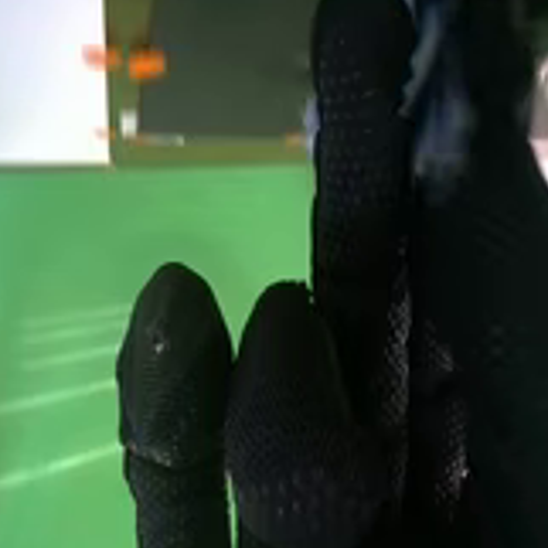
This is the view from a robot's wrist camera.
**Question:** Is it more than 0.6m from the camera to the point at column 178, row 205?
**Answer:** yep

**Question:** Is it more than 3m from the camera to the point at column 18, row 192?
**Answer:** nope

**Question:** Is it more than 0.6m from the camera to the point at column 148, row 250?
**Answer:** yep

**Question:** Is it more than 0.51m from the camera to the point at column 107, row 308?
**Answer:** yep

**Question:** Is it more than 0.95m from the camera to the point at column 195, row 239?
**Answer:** yep

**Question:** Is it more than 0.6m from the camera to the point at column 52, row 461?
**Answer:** yep

